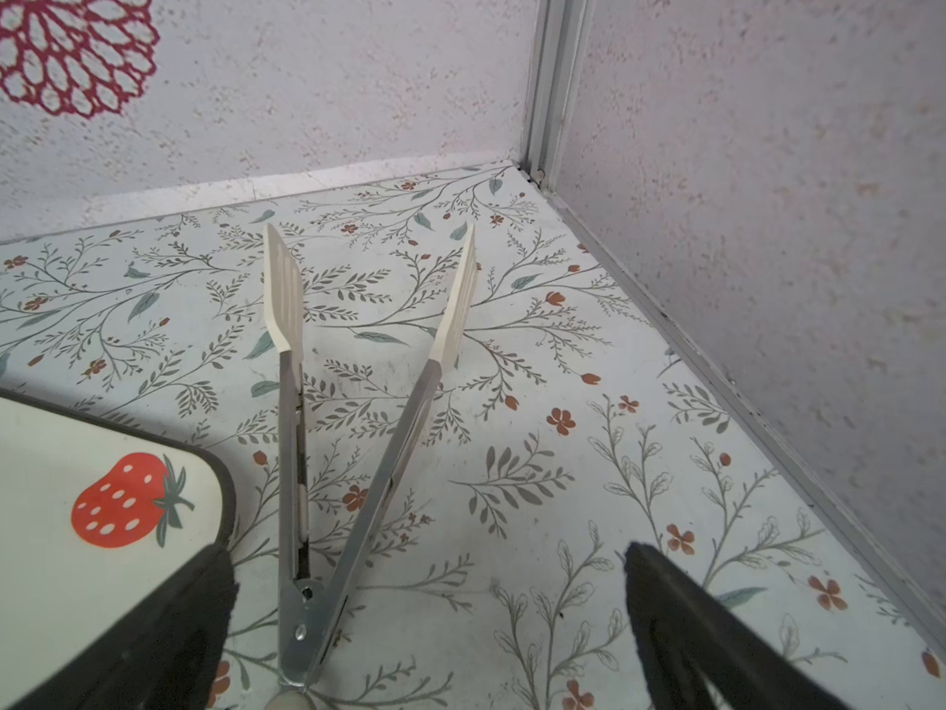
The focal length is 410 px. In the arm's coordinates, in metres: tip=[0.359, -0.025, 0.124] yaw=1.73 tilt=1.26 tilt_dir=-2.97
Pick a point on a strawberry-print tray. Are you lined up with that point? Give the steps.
Strawberry-print tray: at (13, 435)
Spot straight below the gripper: (440, 662)
Error right in the picture ≈ -0.253 m
Error up in the picture ≈ 0.104 m
Picture right, in the arm's axes = (cos(yaw), sin(yaw)) = (cos(1.73), sin(1.73)) = (-0.159, 0.987)
Picture up, in the arm's axes = (-sin(yaw), cos(yaw)) = (-0.987, -0.159)
Move = error right × picture right + error up × picture up = -0.253 × (-0.159, 0.987) + 0.104 × (-0.987, -0.159) = (-0.062, -0.266) m
Goal = tip + move = (0.359, -0.025) + (-0.062, -0.266) = (0.297, -0.291) m
Distance to move = √((-0.062)² + (-0.266)²) = 0.273 m
Lined up (within 0.02 m)? 0.273 ≥ 0.02, so no
